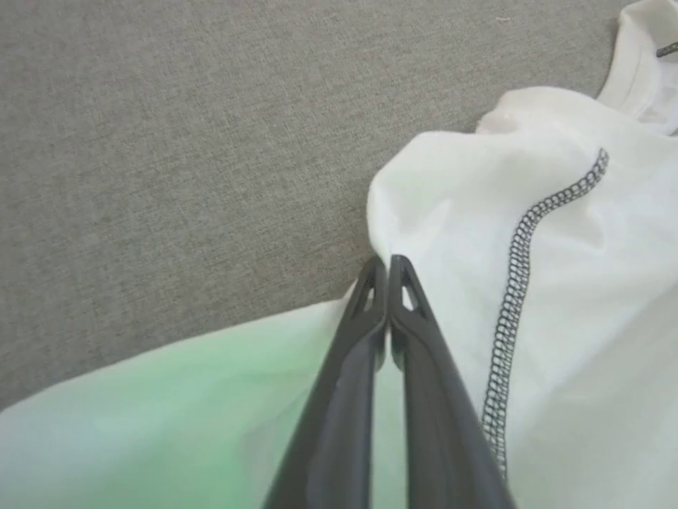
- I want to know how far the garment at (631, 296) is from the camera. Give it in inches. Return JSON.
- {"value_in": 5.5}
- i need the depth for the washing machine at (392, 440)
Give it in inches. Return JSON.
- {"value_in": null}
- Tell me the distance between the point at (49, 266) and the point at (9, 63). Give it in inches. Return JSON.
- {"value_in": 3.4}
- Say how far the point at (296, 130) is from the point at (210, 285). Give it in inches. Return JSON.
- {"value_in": 2.6}
